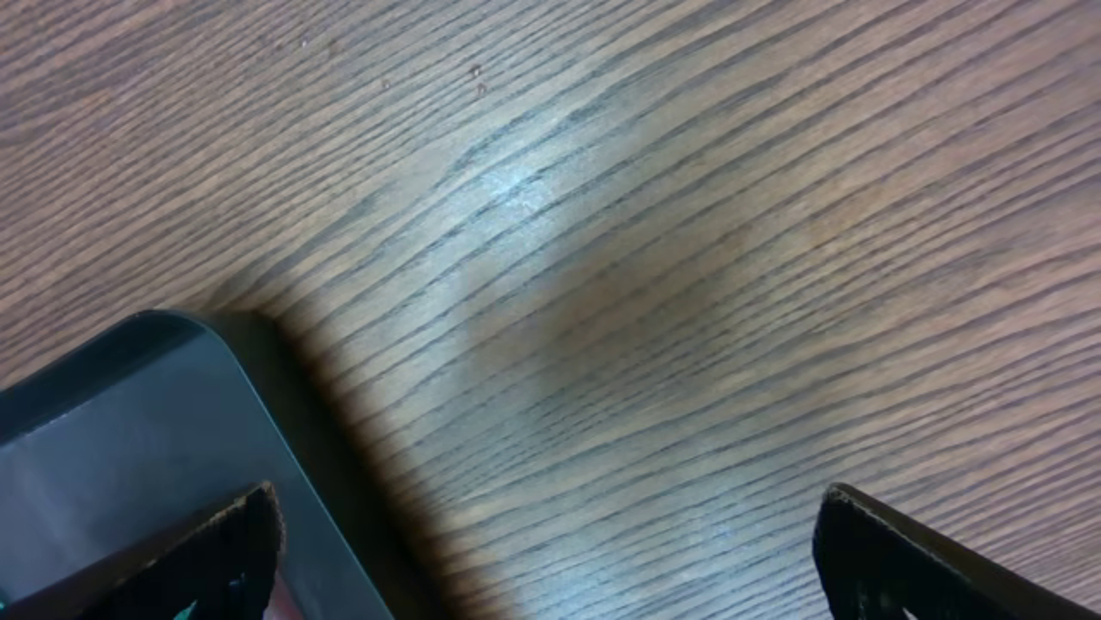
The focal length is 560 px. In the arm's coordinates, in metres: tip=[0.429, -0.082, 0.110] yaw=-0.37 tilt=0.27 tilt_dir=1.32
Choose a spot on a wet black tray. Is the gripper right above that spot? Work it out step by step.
Wet black tray: at (174, 414)
Where the gripper would land: (557, 353)
Error right in the picture ≈ -0.149 m
Error up in the picture ≈ -0.028 m
Picture right, in the arm's axes = (cos(yaw), sin(yaw)) = (cos(-0.37), sin(-0.37)) = (0.932, -0.362)
Picture up, in the arm's axes = (-sin(yaw), cos(yaw)) = (0.362, 0.932)
Move = error right × picture right + error up × picture up = -0.149 × (0.932, -0.362) + (-0.028) × (0.362, 0.932) = (-0.149, 0.028) m
Target = tip + move = (0.429, -0.082) + (-0.149, 0.028) = (0.280, -0.054) m
Distance to move = √((-0.149)² + 0.028²) = 0.152 m
Lined up (within 0.02 m)? 0.152 ≥ 0.02, so no
